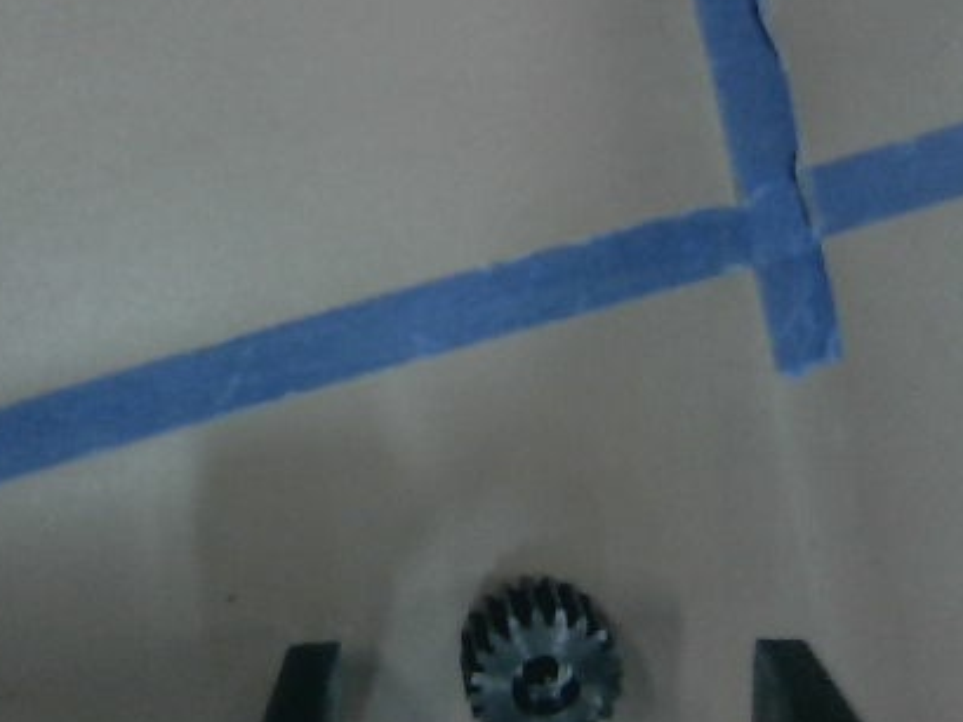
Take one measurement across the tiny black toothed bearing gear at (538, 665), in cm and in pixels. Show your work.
Real size ≈ 2.2 cm
Edge pixels: (462, 665), (618, 665)
Apparent size = 618 - 462 = 156 px
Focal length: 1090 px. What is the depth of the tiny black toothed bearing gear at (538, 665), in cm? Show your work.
Depth = focal length · real size / apparent size = 1090 · 2.2 / 156 = 15.4 cm
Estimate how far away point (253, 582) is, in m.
0.154
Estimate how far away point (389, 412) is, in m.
0.151
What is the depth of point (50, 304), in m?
0.145
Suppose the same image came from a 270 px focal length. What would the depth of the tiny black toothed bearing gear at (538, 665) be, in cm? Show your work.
Depth = focal length · real size / apparent size = 270 · 2.2 / 156 = 3.8 cm
